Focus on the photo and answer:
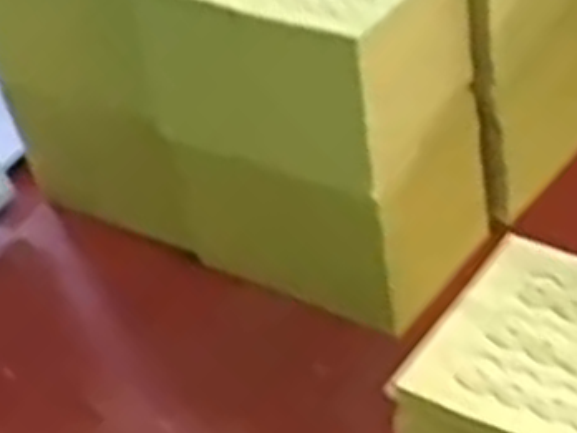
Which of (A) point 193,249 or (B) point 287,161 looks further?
(A) point 193,249

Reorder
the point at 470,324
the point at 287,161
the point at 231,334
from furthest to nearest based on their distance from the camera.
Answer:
the point at 231,334 → the point at 287,161 → the point at 470,324

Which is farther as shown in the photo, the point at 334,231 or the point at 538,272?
the point at 334,231

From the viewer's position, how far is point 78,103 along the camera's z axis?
769 millimetres

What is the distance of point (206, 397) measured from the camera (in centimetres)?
72.7

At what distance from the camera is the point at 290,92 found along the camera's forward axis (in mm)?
654

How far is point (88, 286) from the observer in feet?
2.697

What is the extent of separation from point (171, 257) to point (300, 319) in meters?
0.118

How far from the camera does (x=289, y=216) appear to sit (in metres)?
0.717

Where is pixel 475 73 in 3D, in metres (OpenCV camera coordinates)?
(0.112, -0.086, 0.715)

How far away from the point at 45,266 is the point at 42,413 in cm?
13.8

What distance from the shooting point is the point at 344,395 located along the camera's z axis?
71.6 centimetres

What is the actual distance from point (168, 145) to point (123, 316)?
0.126 metres

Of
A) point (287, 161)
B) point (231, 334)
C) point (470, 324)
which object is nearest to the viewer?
point (470, 324)

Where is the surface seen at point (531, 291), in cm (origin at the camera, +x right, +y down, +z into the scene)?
(11.4, 3.5, 55.5)

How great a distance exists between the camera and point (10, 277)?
0.827 meters

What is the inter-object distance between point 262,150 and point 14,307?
0.223 metres

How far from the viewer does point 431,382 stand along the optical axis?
1.685 ft

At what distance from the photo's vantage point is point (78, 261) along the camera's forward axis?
2.762 ft

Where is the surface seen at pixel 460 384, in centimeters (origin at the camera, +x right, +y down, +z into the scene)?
(7.5, 7.3, 51.3)

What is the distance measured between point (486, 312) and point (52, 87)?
359 millimetres

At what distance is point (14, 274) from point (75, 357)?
0.311 feet
